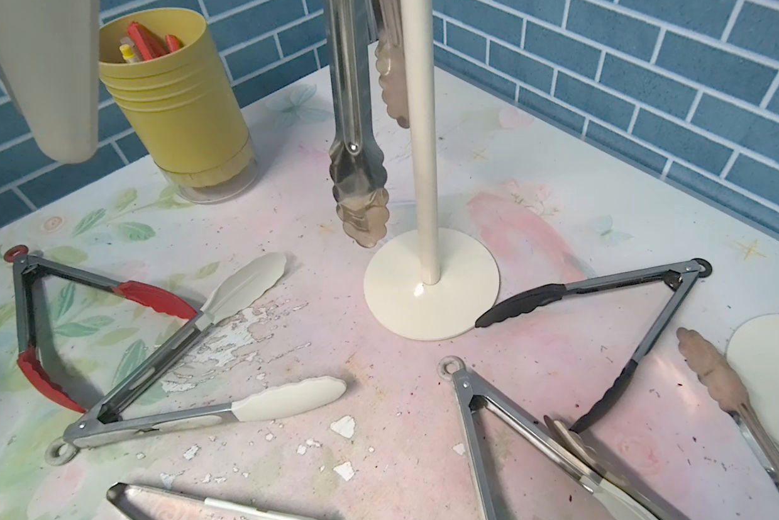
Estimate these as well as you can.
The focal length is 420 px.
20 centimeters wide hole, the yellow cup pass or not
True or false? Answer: True.
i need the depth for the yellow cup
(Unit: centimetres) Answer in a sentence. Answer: The camera is separated from the yellow cup by 42.3 centimeters.
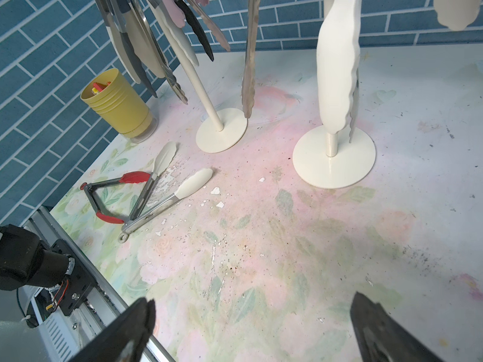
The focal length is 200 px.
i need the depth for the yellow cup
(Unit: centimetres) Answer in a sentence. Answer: The camera is separated from the yellow cup by 51.8 centimeters.
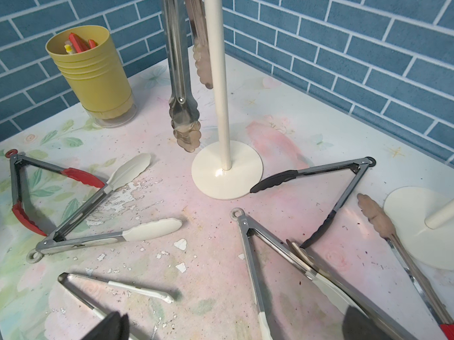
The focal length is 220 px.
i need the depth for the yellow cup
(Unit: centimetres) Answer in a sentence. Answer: The camera is separated from the yellow cup by 41.8 centimeters.
